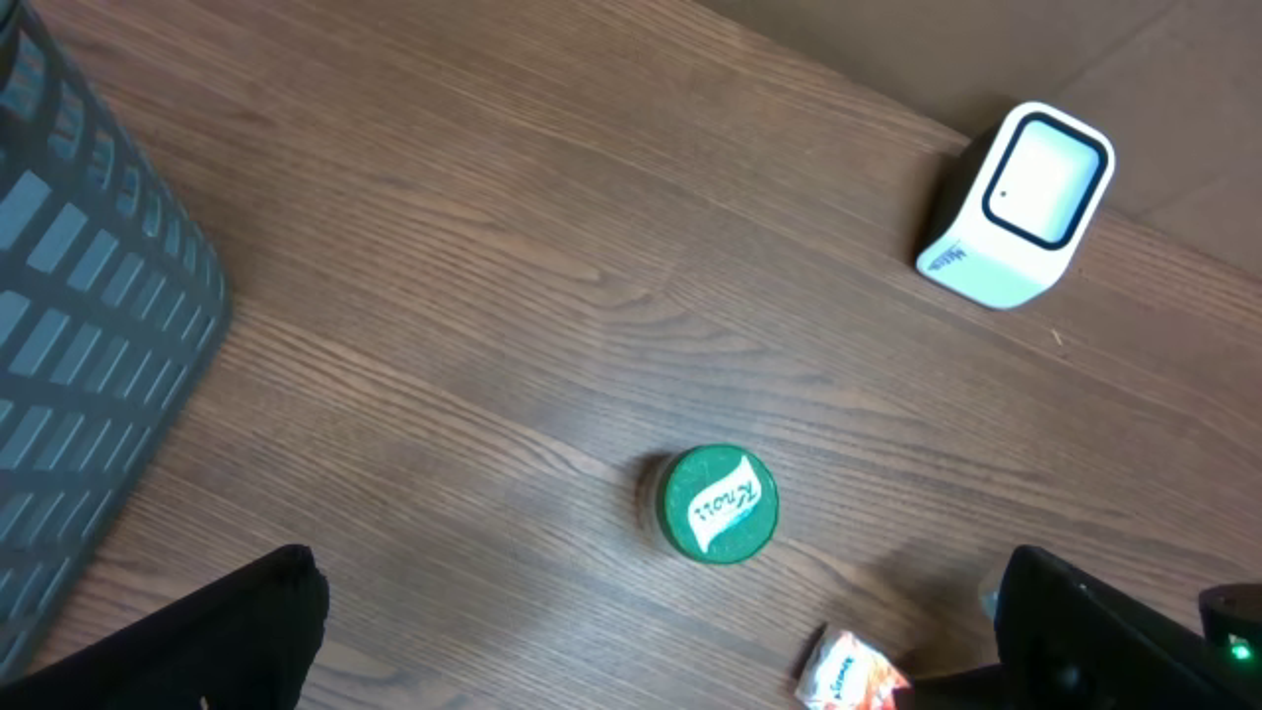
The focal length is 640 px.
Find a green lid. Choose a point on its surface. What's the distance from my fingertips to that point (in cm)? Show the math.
Where the fingertips would meet: pixel (626, 583), depth ~ 9.5 cm
Green lid: pixel (716, 494), depth ~ 34.8 cm
Forward = object depth - fingertip depth = 34.8 - 9.5 = 25.3 cm
Right of the fingertips ~ 4.6 cm
Down from the fingertips ~ 4.1 cm
Straight-line distance = sqrt(forward**2 + right**2 + down**2) = sqrt(25.3**2 + 4.6**2 + 4.1**2) = 26.0 cm
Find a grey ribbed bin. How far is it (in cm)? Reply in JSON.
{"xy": [111, 277], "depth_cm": 25.8}
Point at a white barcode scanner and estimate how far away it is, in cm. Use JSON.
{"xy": [1032, 176], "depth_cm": 44.9}
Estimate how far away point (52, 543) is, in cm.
30.7
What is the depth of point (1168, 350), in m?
0.533
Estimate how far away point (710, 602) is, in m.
0.419
